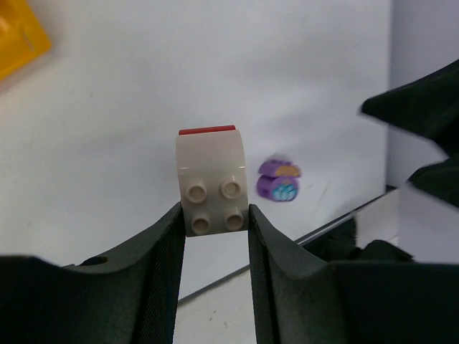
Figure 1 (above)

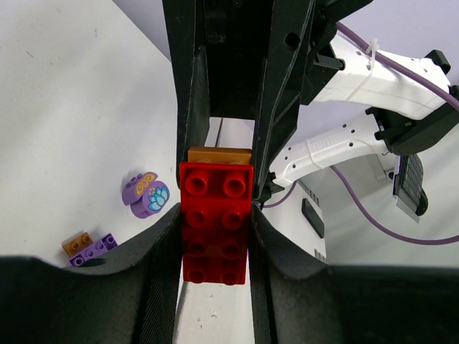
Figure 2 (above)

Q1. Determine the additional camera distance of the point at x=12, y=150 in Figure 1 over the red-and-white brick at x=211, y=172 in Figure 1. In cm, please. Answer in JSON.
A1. {"result_cm": 12.8}

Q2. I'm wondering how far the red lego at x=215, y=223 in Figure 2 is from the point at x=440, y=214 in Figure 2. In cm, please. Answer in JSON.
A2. {"result_cm": 145.3}

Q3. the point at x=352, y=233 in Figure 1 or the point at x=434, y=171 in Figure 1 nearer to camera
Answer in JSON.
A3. {"result": "point at x=434, y=171 in Figure 1"}

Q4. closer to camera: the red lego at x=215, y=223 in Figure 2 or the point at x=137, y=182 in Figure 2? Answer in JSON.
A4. {"result": "red lego at x=215, y=223 in Figure 2"}

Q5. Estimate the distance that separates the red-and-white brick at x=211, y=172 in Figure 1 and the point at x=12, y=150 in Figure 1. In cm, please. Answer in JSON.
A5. {"result_cm": 23.3}

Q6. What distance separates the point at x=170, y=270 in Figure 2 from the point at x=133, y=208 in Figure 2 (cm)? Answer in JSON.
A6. {"result_cm": 35.8}

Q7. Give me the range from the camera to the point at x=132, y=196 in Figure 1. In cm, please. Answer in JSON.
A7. {"result_cm": 32.8}

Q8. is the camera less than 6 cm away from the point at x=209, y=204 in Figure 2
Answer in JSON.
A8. {"result": false}

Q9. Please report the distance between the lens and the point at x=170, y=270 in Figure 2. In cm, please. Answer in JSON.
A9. {"result_cm": 10.7}

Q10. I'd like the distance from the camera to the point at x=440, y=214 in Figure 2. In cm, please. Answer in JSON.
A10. {"result_cm": 123.9}

